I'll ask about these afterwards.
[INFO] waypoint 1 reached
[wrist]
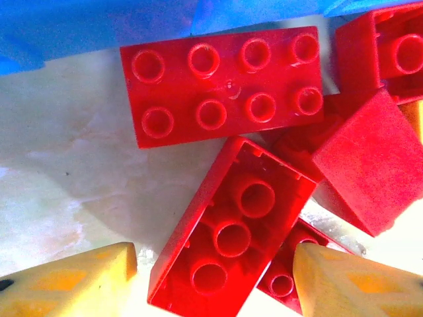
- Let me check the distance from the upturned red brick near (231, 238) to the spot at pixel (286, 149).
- 3.8 cm
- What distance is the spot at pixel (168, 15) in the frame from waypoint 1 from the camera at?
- 5.5 cm
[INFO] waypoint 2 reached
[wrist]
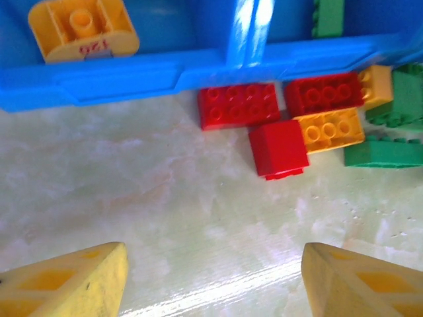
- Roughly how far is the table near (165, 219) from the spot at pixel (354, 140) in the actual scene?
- 17.4 cm
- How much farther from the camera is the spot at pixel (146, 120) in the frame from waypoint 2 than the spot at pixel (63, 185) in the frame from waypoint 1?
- 11.1 cm
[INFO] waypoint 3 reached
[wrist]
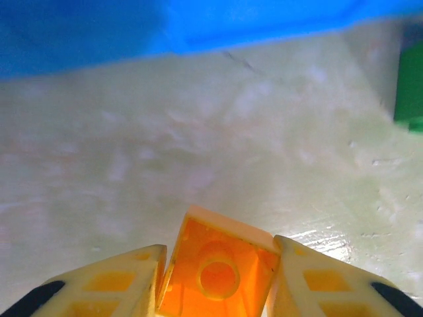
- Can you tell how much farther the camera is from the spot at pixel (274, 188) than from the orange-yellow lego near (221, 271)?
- 5.1 cm
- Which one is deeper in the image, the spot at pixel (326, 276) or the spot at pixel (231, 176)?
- the spot at pixel (231, 176)
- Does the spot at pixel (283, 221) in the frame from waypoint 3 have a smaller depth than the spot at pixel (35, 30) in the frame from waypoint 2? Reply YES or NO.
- YES
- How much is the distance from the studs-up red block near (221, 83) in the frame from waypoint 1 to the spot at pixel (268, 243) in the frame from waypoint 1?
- 5.7 cm
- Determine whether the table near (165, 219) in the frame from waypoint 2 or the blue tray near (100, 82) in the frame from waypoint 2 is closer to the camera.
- the blue tray
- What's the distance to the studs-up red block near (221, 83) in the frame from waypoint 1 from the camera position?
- 8.0 cm
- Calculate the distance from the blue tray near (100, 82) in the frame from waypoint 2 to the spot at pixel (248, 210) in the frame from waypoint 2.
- 14.6 cm
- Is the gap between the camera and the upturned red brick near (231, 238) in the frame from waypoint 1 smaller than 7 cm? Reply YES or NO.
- NO
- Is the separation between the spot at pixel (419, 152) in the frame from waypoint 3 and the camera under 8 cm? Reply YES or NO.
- NO
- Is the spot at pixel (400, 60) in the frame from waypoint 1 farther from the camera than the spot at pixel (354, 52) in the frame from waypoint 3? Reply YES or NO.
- NO
